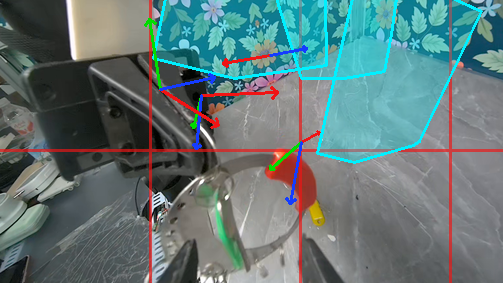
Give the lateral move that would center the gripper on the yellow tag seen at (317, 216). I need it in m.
0.13 metres right, roughly.
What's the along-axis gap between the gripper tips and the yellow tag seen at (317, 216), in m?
Roughly 0.22 metres.
